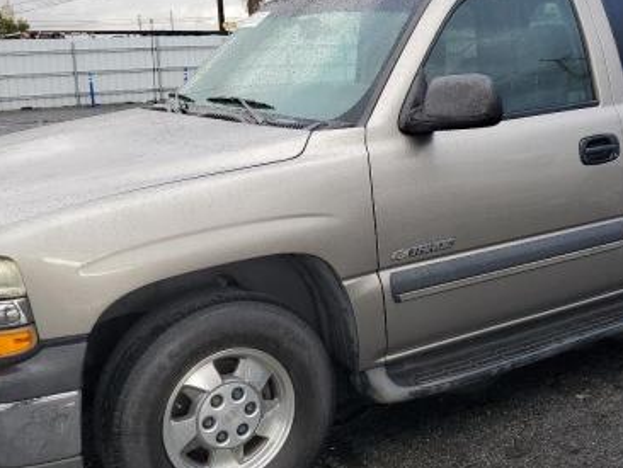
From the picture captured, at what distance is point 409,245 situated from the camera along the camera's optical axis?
340 cm

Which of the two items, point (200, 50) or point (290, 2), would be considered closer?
point (290, 2)

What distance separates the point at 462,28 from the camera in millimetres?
3664

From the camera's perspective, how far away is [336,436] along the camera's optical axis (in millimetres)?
3939

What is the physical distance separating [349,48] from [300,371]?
1332 mm

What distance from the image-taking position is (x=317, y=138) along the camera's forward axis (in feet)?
10.8

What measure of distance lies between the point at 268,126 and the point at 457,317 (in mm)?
1030

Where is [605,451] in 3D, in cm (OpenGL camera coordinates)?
(118, -88, -365)

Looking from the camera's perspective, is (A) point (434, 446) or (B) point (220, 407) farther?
(A) point (434, 446)

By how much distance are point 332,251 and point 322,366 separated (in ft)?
1.35

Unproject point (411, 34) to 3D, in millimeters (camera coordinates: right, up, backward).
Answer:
(381, 759, -3552)

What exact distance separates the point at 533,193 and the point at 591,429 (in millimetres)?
1056

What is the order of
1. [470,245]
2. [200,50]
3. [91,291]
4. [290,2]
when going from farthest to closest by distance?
[200,50] → [290,2] → [470,245] → [91,291]

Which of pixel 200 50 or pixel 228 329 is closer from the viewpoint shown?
pixel 228 329

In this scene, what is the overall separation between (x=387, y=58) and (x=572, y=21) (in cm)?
98

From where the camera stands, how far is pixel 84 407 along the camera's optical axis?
10.3ft

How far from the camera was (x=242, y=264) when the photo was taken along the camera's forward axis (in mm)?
3247

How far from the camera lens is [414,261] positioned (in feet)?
11.2

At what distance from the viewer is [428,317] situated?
350 cm

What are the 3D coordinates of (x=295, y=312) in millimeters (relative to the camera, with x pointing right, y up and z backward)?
(-59, -291, -3452)

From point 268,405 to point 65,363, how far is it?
0.76 m

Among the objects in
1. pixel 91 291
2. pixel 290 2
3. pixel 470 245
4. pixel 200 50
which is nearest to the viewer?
pixel 91 291

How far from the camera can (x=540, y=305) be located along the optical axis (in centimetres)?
385
